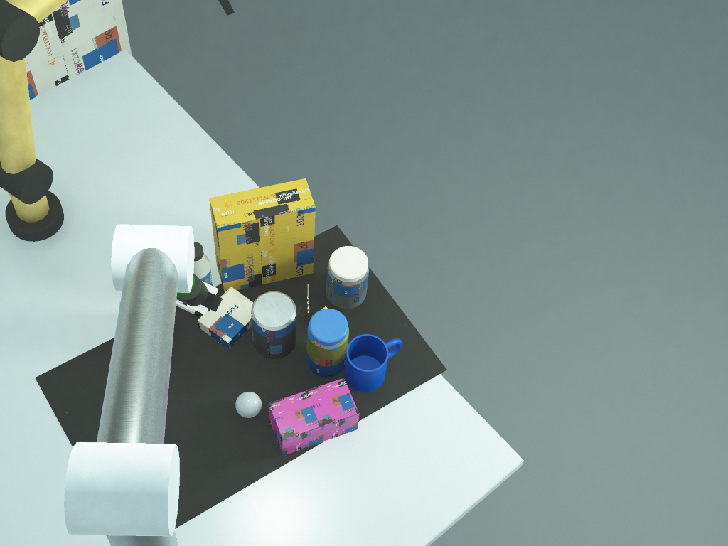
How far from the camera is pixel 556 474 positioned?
2345mm

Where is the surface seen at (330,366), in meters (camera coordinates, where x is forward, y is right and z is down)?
(1.715, -0.055, 0.155)

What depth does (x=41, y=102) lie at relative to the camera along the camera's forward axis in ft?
6.675

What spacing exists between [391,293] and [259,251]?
858 millimetres

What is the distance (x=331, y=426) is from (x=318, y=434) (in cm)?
2.8

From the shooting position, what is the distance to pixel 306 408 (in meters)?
1.654

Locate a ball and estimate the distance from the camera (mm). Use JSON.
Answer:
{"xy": [248, 404], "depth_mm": 1678}

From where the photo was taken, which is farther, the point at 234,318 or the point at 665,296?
the point at 665,296

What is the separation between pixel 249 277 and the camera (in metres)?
1.813

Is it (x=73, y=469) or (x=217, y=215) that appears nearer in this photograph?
(x=73, y=469)

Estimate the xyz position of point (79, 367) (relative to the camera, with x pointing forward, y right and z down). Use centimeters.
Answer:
(173.9, -47.7, 15.9)

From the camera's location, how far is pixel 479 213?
8.907 ft

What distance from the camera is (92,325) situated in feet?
5.849

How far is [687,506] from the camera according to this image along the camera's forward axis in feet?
7.625

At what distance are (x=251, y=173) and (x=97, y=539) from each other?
133.5 cm

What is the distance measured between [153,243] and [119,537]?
0.419 m

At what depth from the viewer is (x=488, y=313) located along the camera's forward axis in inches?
100.67

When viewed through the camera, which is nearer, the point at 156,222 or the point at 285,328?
the point at 285,328
